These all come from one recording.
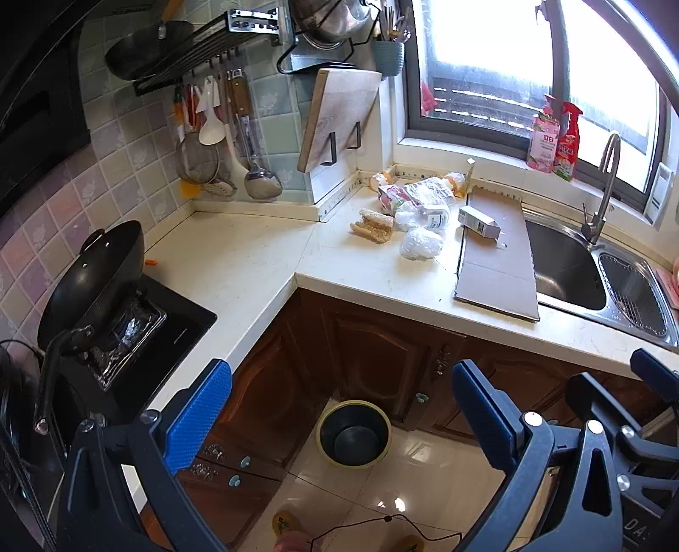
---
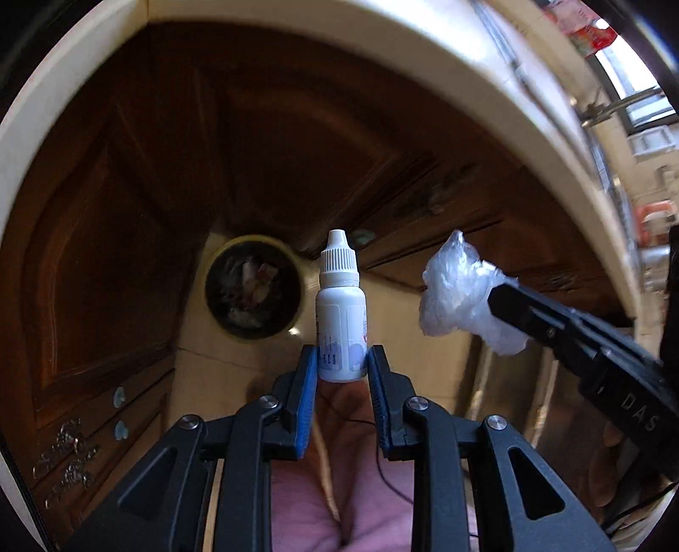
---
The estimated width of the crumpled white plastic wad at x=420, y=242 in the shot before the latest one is 78 mm.
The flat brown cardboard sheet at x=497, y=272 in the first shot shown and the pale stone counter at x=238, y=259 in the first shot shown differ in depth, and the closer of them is the flat brown cardboard sheet.
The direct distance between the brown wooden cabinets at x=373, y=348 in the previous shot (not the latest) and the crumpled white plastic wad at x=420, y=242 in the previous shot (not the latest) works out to 260 mm.
